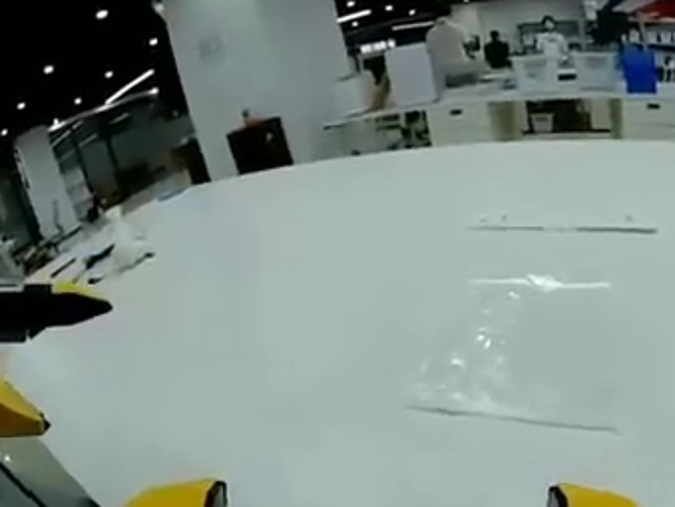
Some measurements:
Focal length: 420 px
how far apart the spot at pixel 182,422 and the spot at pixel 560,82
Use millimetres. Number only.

2489

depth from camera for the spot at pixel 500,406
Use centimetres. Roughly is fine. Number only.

30

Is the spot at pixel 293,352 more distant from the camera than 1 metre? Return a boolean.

False

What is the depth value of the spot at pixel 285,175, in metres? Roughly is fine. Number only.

1.38

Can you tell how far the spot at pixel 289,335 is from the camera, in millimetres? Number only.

483

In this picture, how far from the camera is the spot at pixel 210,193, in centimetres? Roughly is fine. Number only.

146

